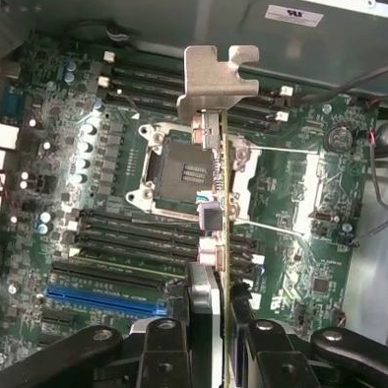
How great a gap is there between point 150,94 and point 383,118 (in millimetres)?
204

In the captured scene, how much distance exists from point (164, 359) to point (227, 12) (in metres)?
0.200

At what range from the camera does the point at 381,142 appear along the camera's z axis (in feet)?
1.121

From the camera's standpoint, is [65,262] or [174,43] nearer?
[174,43]

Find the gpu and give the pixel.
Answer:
(214,89)

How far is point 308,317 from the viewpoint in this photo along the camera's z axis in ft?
1.080

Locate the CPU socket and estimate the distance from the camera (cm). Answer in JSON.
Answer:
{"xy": [185, 171], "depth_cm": 31.8}

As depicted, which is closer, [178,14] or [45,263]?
[178,14]

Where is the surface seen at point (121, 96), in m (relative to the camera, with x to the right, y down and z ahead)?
(-0.059, -0.080, 0.313)

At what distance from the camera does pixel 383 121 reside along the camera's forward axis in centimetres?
34.1

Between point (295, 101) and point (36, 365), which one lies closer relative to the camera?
point (36, 365)

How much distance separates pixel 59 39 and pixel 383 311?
0.364 meters

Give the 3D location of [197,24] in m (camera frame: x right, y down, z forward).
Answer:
(0.002, -0.110, 0.248)

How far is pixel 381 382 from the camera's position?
9.1 cm

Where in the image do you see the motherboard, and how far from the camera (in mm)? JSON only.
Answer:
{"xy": [118, 187], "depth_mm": 318}

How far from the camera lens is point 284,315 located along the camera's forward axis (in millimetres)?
328

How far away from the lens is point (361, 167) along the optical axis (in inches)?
12.84

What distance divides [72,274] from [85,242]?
0.029 m

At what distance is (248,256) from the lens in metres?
0.314

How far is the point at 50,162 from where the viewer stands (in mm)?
316
